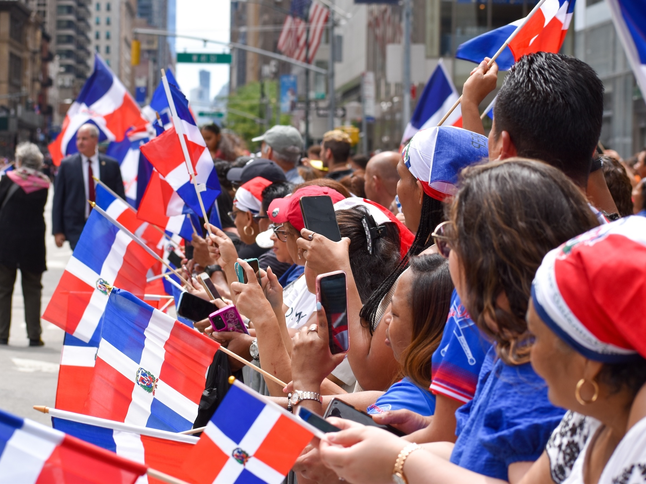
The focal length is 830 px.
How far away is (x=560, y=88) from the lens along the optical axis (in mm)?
2304

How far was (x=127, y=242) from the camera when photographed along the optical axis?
4887 mm

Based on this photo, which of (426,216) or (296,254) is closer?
(426,216)

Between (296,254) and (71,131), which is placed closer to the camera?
(296,254)

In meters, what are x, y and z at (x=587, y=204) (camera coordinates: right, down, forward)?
(0.59, -0.08, 1.84)

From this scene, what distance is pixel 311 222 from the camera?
3.31 metres

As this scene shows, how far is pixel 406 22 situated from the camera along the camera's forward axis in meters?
16.6

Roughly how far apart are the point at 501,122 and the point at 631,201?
9.66 ft

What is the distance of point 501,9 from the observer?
3158 centimetres

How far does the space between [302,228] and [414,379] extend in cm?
142

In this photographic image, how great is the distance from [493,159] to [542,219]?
63 cm

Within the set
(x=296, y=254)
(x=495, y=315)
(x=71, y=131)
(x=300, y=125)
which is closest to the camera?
(x=495, y=315)

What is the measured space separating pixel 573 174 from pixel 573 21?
91.3ft

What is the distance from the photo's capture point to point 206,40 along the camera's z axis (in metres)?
27.0

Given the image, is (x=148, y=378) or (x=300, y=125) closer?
(x=148, y=378)

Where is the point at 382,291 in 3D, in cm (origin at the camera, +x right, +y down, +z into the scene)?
(22, 19, 308)

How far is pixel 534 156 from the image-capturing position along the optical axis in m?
2.28

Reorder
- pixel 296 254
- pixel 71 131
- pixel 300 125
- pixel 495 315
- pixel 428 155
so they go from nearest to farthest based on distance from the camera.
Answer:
1. pixel 495 315
2. pixel 428 155
3. pixel 296 254
4. pixel 71 131
5. pixel 300 125

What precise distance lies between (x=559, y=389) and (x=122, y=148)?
1046cm

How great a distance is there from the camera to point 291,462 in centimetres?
197

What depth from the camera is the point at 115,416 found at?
3.32m

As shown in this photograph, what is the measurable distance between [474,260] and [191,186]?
12.4ft

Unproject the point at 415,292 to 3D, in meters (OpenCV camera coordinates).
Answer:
(0.28, 0.15, 2.48)
